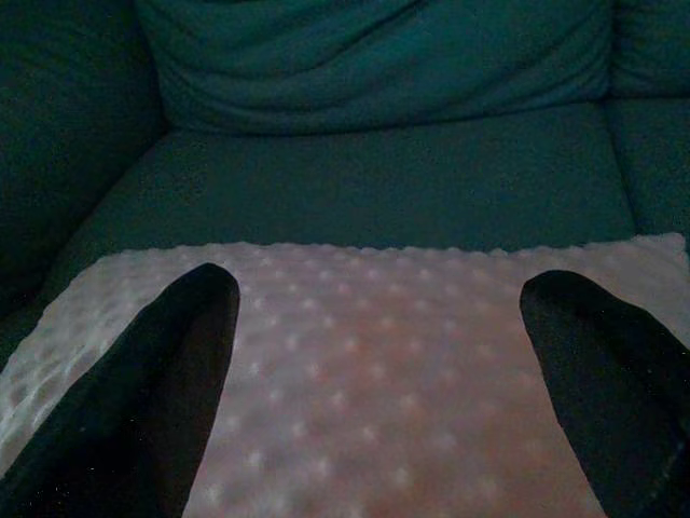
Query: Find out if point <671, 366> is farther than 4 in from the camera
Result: No
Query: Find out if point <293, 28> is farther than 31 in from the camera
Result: No
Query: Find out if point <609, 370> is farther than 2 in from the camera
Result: Yes
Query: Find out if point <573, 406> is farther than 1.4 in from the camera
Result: Yes
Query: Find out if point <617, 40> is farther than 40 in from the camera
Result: No
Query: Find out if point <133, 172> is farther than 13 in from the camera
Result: Yes
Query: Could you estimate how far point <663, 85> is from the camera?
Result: Approx. 16.1 in
